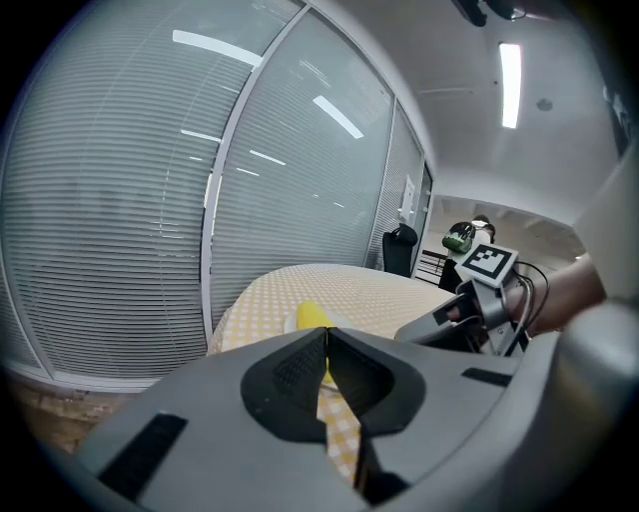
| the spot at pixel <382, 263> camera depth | 1439 mm. |
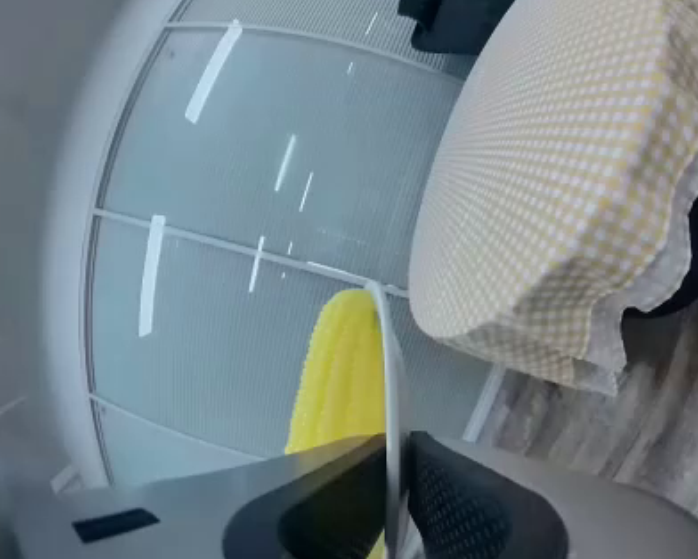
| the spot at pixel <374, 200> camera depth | 1173 mm. |
